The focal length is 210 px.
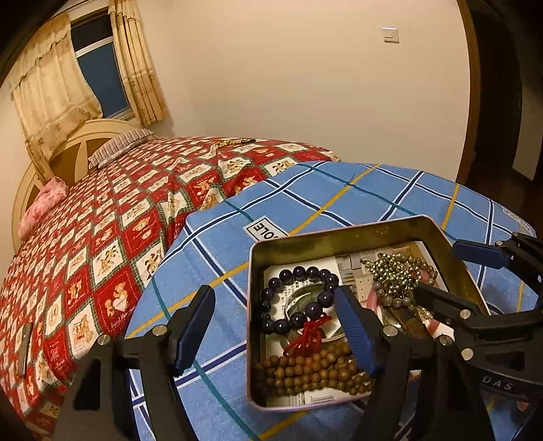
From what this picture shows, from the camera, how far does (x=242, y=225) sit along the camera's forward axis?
0.272 m

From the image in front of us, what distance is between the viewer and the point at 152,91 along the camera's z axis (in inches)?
55.20

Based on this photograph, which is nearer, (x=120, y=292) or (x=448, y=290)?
(x=448, y=290)

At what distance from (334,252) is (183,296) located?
0.565 feet

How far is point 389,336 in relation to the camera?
0.066m

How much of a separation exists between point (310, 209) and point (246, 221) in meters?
0.088

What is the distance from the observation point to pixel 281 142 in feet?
1.963

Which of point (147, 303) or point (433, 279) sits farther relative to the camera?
point (147, 303)

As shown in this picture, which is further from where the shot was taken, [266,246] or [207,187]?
[207,187]

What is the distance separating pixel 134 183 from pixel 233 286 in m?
0.639

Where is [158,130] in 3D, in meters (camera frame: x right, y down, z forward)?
(-1.190, -1.072, 1.723)

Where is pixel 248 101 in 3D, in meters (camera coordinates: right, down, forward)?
(-0.209, -1.109, 1.489)

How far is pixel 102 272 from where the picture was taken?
26.9 centimetres

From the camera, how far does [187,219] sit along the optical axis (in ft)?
0.946

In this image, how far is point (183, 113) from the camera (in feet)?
6.073

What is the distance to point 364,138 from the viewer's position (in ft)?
3.604

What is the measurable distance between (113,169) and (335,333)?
1.409m

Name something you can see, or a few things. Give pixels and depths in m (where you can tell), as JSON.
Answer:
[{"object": "brown wooden bead string", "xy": [305, 373]}, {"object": "red tassel", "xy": [305, 335], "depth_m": 0.137}, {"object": "red patterned quilt", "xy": [118, 221], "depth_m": 0.380}, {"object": "dark purple bead bracelet", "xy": [299, 291]}, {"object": "gold bead string", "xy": [234, 141]}, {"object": "open metal tin", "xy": [356, 233], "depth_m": 0.199}]
